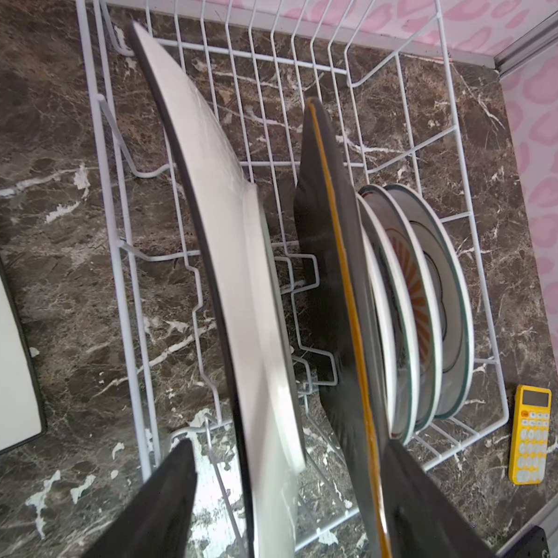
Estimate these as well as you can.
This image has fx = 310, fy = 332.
<question>Test item: indicate whether the dish rack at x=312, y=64 is located left or right of the gripper.</question>
<answer>Confirmed: right.</answer>
<question>Test item: indicate whether the plate at x=455, y=308 is located left or right of the gripper.</question>
<answer>Confirmed: right.</answer>
<question>Along the approach direction, how far must the gripper still advance to reach the dish rack?</question>
<answer>399 mm from the fingertips.</answer>
<question>How much reach is still needed along the approach axis to get level with the plate at x=455, y=308?</question>
<answer>107 mm.</answer>
